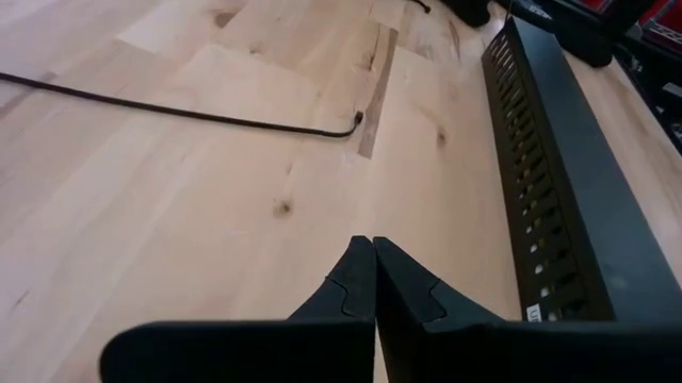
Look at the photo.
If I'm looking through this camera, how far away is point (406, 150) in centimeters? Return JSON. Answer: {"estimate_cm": 23.6}
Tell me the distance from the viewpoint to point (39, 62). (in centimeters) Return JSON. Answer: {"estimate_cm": 17.9}
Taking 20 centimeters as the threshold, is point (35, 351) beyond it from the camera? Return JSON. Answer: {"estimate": false}
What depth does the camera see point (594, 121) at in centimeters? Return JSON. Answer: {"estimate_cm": 24.4}
